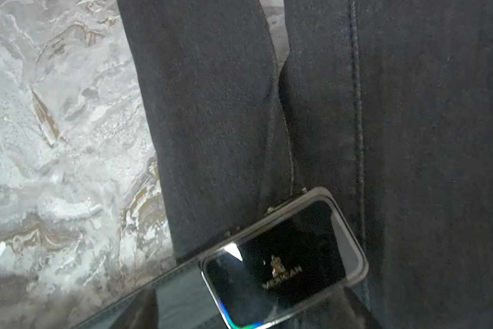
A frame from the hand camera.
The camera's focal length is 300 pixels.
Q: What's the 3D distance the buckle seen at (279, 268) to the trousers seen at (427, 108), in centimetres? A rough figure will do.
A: Roughly 10 cm in a straight line.
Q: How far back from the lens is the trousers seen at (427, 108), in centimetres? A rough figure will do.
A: It's 14 cm away.
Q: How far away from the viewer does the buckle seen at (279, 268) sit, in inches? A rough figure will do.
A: Around 5 in.
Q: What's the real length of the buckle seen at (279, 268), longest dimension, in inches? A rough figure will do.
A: It's about 3 in long.
